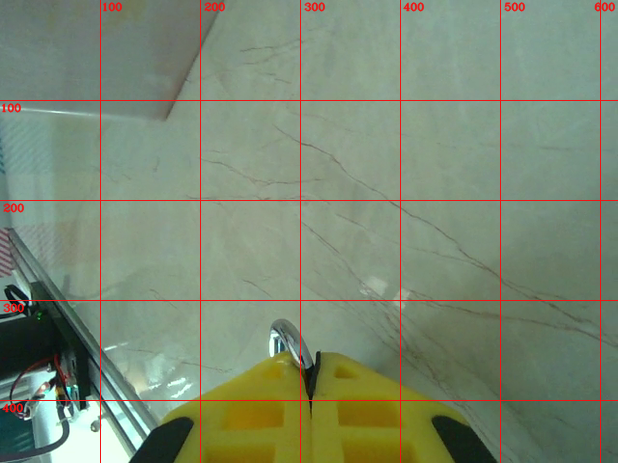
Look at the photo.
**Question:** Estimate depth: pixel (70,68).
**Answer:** Roughly 13.3 centimeters

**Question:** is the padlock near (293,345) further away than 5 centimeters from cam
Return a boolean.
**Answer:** True

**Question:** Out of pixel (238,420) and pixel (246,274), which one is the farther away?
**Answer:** Pixel (246,274)

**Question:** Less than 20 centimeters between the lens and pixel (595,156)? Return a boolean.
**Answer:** True

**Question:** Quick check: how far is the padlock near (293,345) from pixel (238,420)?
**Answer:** Roughly 2.2 centimeters

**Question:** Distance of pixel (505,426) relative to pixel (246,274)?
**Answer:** Roughly 9.8 centimeters

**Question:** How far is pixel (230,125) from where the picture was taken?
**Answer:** Roughly 14.4 centimeters

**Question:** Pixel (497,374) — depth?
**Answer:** Roughly 8.5 centimeters

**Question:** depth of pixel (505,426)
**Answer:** Roughly 8.5 centimeters

